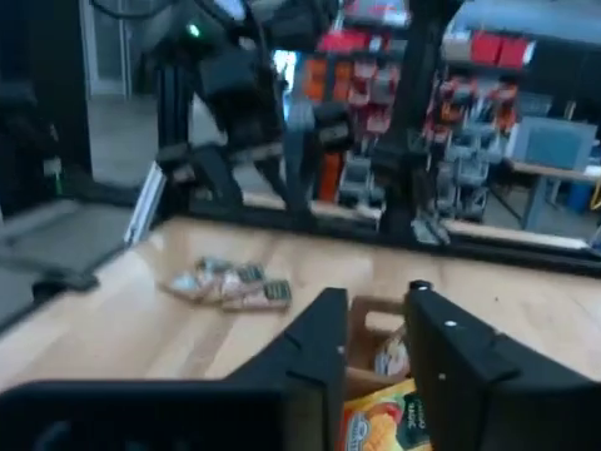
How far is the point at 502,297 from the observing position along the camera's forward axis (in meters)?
0.512

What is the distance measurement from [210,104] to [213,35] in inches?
2.80

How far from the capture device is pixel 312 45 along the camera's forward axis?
1.364 feet

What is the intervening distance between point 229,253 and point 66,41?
280.5cm

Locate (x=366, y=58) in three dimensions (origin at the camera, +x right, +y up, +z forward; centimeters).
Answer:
(38.5, 97.1, 234.4)

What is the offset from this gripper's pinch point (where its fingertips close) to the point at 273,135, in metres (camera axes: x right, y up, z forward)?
(-0.044, 0.101, 0.270)

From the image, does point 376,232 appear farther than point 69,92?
No

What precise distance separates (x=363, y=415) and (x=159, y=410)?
26.2cm

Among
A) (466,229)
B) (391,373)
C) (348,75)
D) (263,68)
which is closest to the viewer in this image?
(391,373)

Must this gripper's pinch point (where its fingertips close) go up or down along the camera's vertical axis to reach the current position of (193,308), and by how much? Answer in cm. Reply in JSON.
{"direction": "down", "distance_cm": 6.8}

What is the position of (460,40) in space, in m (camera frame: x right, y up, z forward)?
(0.791, 0.915, 1.952)

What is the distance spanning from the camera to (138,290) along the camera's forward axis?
1.522ft

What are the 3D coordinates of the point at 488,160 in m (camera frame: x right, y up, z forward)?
(0.960, 0.328, 1.996)

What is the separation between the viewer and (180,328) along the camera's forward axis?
1.326 feet

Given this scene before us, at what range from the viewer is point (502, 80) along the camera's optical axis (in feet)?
6.340

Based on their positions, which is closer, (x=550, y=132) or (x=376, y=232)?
(x=376, y=232)

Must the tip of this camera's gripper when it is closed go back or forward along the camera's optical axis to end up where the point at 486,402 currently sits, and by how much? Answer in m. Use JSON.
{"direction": "back", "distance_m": 0.049}

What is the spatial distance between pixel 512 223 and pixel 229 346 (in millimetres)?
3239

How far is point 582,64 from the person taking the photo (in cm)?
369.9

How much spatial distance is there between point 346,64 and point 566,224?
2357 mm

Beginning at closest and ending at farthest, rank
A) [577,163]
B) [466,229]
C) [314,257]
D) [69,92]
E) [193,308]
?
[193,308], [314,257], [466,229], [577,163], [69,92]

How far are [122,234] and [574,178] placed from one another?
2.078 m

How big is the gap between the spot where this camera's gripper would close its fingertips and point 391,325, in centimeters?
34.8

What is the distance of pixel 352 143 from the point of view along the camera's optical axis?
0.394m

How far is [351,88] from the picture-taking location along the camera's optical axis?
2410 millimetres

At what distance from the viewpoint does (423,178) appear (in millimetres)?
581

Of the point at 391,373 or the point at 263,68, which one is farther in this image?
the point at 263,68
